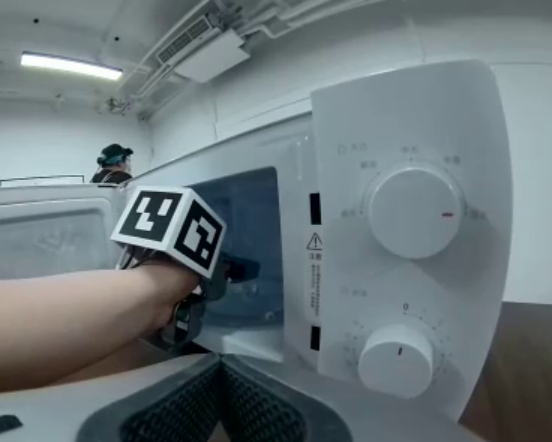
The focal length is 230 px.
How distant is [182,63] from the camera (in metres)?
2.355

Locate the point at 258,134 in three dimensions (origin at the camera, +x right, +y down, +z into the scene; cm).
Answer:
(-1.2, -7.0, 17.9)

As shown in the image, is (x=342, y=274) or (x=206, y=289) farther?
(x=206, y=289)

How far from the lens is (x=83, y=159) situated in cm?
284.3

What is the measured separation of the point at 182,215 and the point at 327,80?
8.531 ft

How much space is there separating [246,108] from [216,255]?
294.0cm

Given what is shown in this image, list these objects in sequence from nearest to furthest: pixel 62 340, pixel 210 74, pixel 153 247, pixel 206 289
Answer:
pixel 62 340 < pixel 153 247 < pixel 206 289 < pixel 210 74

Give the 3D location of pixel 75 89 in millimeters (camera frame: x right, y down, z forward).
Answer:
(-2942, -2202, 2454)

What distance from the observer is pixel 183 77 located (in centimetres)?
305.2

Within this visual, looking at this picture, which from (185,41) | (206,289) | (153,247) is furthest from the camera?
(185,41)

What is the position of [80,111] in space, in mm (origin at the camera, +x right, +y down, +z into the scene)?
(-3112, -1965, 2758)

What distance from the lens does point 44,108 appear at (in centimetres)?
224.3

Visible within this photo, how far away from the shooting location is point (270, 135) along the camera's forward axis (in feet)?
0.569

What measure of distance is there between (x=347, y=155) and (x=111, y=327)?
19.4 centimetres

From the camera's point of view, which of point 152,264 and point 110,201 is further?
point 110,201

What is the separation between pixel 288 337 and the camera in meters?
0.185

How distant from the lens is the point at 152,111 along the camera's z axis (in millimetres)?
3768

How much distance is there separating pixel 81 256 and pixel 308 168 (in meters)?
0.323

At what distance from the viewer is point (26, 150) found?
206.4cm

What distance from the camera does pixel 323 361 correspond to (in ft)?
0.444

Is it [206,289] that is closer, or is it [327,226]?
[327,226]

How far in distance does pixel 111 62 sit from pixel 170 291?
3.708 m

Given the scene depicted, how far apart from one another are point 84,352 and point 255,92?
3.080 m
